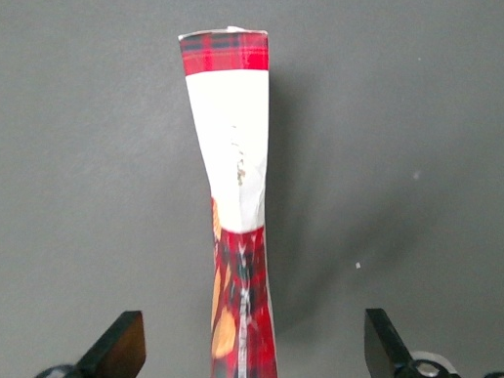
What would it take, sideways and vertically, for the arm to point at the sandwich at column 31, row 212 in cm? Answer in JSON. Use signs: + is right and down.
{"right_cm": null, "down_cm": null}
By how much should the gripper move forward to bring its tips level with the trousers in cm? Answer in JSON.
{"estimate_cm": null}
